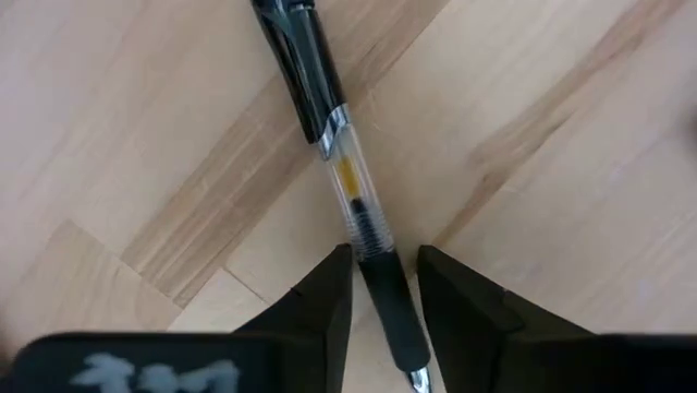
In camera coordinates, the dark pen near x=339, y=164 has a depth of 0.097 metres.
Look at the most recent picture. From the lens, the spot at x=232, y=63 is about 0.100 metres away.
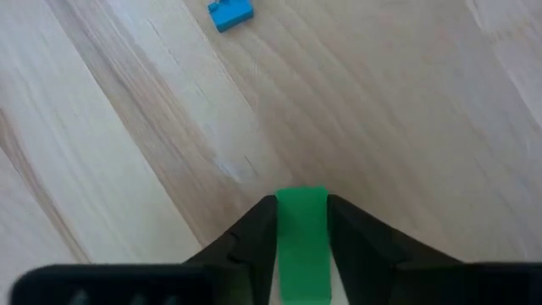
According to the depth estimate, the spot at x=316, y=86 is 0.089 metres from the camera.
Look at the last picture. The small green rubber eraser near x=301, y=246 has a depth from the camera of 0.092 metres.
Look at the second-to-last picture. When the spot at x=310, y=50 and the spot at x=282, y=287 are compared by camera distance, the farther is the spot at x=282, y=287.
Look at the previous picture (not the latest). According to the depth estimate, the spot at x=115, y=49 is 0.101 metres from the camera.
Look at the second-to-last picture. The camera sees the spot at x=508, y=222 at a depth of 0.107 metres.
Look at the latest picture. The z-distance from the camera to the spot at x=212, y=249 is 0.065 metres.
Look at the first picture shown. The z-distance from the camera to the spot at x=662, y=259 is 0.107 metres.
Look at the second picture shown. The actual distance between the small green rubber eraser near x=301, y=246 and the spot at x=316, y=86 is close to 0.053 metres.
